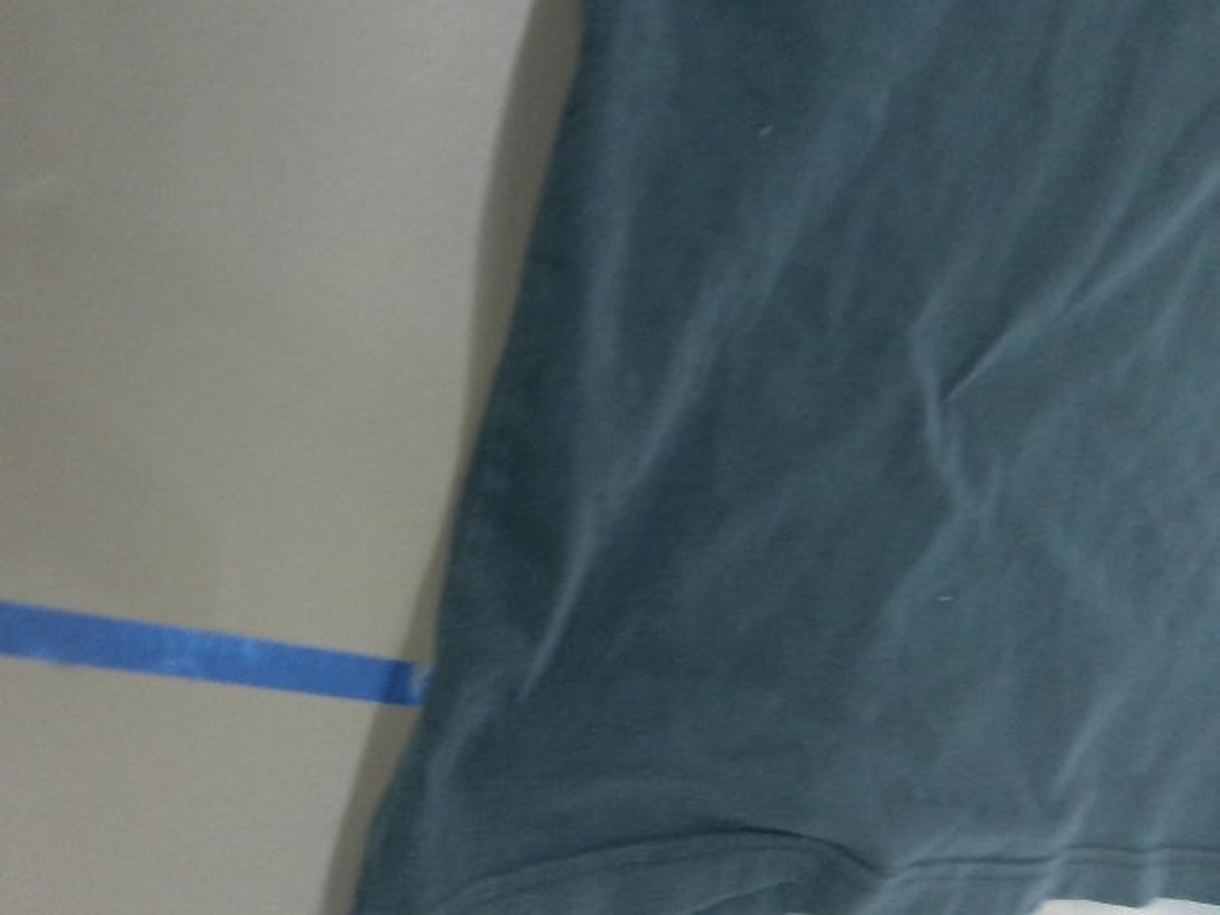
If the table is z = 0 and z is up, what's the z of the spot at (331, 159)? 0.000 meters
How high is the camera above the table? 0.186 meters
